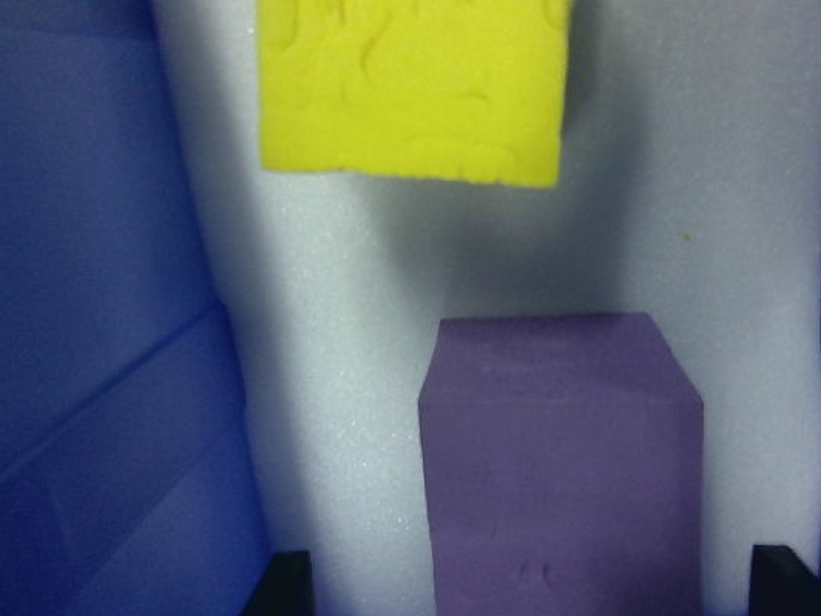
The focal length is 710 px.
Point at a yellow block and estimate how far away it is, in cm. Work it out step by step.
Pixel: (412, 51)
Endpoints: (260, 61), (565, 61)
Span in the image = 565 - 260 = 305 px
Real span ≈ 5.7 cm
Depth = focal length * real span / span in the image = 710 * 5.7 / 305 = 13.3 cm
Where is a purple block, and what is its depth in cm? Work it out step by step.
Pixel: (564, 422)
Endpoints: (426, 482), (699, 476)
Span in the image = sqrt((699 - 426)^2 + (482 - 476)^2) = 273 px
Real span ≈ 5.8 cm
Depth = focal length * real span / span in the image = 710 * 5.8 / 273 = 15.1 cm
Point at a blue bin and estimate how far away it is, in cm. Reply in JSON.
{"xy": [121, 550], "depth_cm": 15.7}
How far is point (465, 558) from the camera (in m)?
0.160
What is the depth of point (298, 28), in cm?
13.2
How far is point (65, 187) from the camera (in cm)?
15.1
